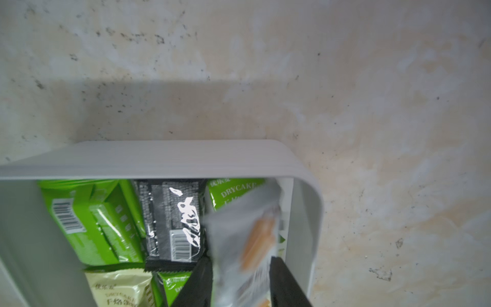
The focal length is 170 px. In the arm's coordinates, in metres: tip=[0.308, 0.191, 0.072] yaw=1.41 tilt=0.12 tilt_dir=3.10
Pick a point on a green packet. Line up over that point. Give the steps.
Green packet: at (87, 205)
Spot straight below the gripper: (244, 198)
Gap right in the image ~ -0.105 m
Gap up in the image ~ 0.014 m, after correcting for the viewing angle (in raw pixels, the point is below the landing spot)
Image right, in the arm's axes = (cos(yaw), sin(yaw)) = (cos(1.41), sin(1.41)) = (0.160, 0.987)
Image up, in the arm's axes = (-sin(yaw), cos(yaw)) = (-0.987, 0.160)
Move = gap right * image right + gap up * image up = -0.105 * (0.160, 0.987) + 0.014 * (-0.987, 0.160) = (-0.031, -0.101) m
New position = tip + move = (0.308, 0.191) + (-0.031, -0.101) = (0.277, 0.090) m
Length of the move = sqrt((-0.031)**2 + (-0.101)**2) = 0.106 m
Lined up before moving (within 0.02 m)? 0.106 >= 0.02, so no
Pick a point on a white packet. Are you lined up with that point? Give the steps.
White packet: at (246, 261)
Spot straight below the gripper: (244, 198)
Gap right in the image ~ 0.002 m
Gap up in the image ~ -0.017 m
Image right, in the arm's axes = (cos(yaw), sin(yaw)) = (cos(1.41), sin(1.41)) = (0.160, 0.987)
Image up, in the arm's axes = (-sin(yaw), cos(yaw)) = (-0.987, 0.160)
Move = gap right * image right + gap up * image up = 0.002 * (0.160, 0.987) + (-0.017) * (-0.987, 0.160) = (0.017, -0.001) m
New position = tip + move = (0.308, 0.191) + (0.017, -0.001) = (0.325, 0.190) m
Length of the move = sqrt(0.017**2 + (-0.001)**2) = 0.017 m
Lined up (within 0.02 m)? 0.017 < 0.02, so yes
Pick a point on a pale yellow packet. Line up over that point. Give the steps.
Pale yellow packet: at (121, 287)
Spot straight below the gripper: (244, 198)
Gap right in the image ~ -0.098 m
Gap up in the image ~ -0.056 m
Image right, in the arm's axes = (cos(yaw), sin(yaw)) = (cos(1.41), sin(1.41)) = (0.160, 0.987)
Image up, in the arm's axes = (-sin(yaw), cos(yaw)) = (-0.987, 0.160)
Move = gap right * image right + gap up * image up = -0.098 * (0.160, 0.987) + (-0.056) * (-0.987, 0.160) = (0.040, -0.106) m
New position = tip + move = (0.308, 0.191) + (0.040, -0.106) = (0.348, 0.085) m
Length of the move = sqrt(0.040**2 + (-0.106)**2) = 0.113 m
Lined up before moving (within 0.02 m)? 0.113 >= 0.02, so no
